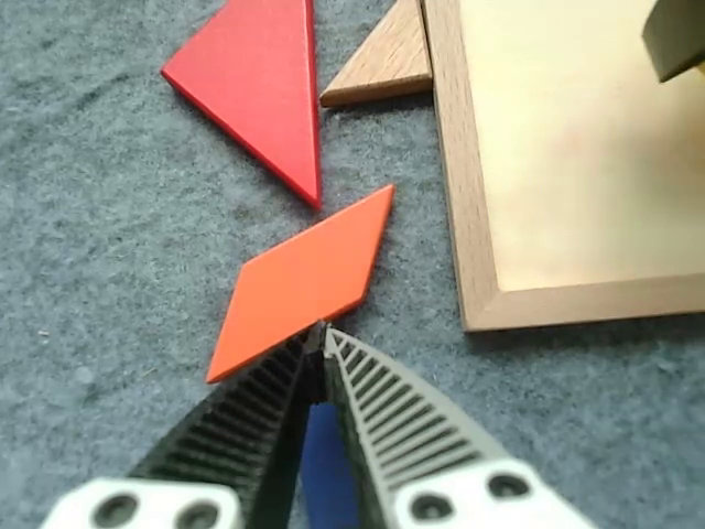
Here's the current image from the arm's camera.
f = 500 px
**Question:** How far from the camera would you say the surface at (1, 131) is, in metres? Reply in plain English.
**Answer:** From where the picture was taken, the surface at (1, 131) is about 0.166 m away.

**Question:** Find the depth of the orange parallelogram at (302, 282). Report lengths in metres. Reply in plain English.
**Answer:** The orange parallelogram at (302, 282) lies at roughly 0.138 m from the camera.

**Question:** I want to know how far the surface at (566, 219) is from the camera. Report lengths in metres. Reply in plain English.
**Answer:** Relative to the camera, the surface at (566, 219) sits at a depth of 0.141 m.

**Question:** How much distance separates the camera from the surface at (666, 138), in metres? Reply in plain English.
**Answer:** Along the camera's viewing axis, the surface at (666, 138) is 0.143 m out.

